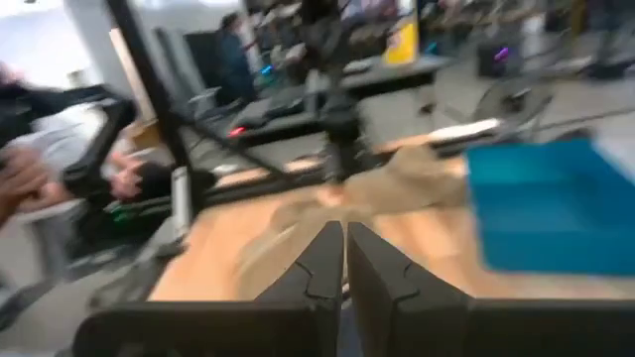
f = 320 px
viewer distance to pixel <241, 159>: 71.5 cm.
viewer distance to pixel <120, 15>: 58.7 cm.
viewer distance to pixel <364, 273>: 8.1 cm.
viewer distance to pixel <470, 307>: 3.9 cm.
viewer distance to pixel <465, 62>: 493.9 cm.
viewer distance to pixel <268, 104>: 130.0 cm.
